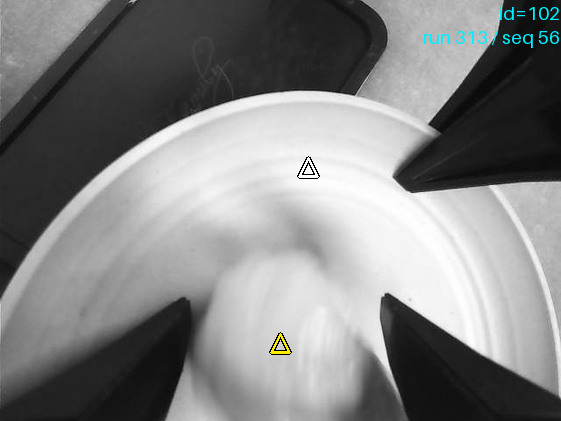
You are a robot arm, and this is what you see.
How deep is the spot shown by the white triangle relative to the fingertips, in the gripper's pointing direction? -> Approximately 4.0 centimeters.
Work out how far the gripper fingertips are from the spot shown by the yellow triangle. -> Approximately 2.2 centimeters.
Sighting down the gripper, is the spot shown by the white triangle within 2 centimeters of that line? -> No.
